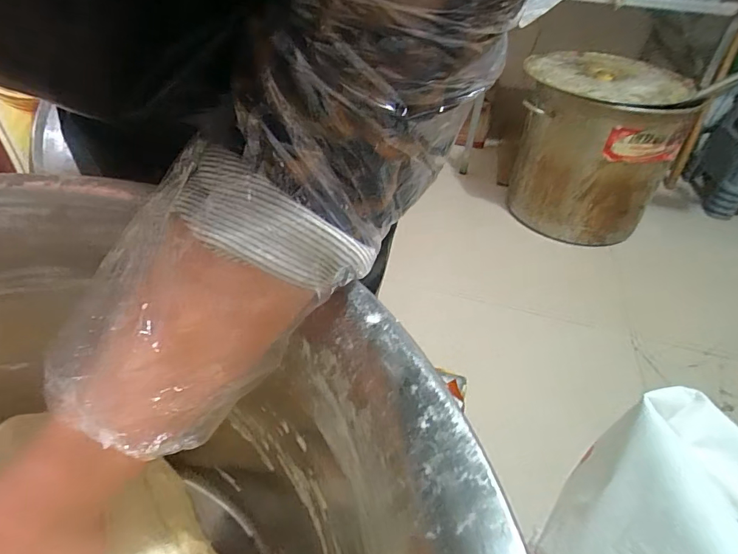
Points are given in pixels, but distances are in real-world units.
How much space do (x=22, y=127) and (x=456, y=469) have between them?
1243mm

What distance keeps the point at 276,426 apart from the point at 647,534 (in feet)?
0.85

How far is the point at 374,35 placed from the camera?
16.2 cm

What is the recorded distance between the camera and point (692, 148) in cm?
202.9

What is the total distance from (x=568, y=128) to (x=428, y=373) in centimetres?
154.8

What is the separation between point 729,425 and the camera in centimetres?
42.6

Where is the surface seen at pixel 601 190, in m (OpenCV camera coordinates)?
(0.761, -0.285, 1.483)

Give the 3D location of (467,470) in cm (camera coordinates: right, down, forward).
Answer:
(3.8, 7.4, 17.4)

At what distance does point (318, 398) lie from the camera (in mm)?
260

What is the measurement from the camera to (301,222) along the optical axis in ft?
0.62

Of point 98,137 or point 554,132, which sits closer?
point 98,137

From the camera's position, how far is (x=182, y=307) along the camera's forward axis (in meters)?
0.19

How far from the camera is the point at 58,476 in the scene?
20.7 centimetres

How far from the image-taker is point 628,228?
1559 mm

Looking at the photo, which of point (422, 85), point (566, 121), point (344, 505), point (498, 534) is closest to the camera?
point (498, 534)

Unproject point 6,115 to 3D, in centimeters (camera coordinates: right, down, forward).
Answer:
(-80.8, -36.0, 98.5)

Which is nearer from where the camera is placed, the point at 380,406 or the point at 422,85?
the point at 422,85

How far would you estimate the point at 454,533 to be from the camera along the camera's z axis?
0.16 meters

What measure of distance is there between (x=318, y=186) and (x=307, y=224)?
1.6 centimetres

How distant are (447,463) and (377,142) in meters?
0.13

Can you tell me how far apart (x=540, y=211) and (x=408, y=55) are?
5.164 feet

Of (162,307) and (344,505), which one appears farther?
(344,505)

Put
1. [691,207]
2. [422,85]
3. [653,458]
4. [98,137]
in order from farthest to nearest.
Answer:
1. [691,207]
2. [98,137]
3. [653,458]
4. [422,85]
